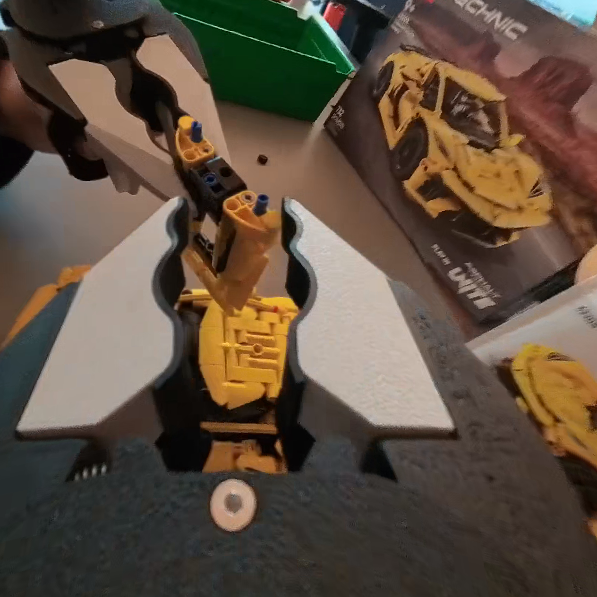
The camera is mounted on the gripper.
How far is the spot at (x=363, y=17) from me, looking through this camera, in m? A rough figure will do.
0.85 metres from the camera.

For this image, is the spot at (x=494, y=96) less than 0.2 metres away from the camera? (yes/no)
no

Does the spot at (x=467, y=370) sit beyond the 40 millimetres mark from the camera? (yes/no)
yes

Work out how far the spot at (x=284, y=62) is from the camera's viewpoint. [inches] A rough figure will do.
Roughly 20 inches from the viewpoint.

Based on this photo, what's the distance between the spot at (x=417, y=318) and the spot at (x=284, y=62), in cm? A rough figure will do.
I'd say 53 centimetres.

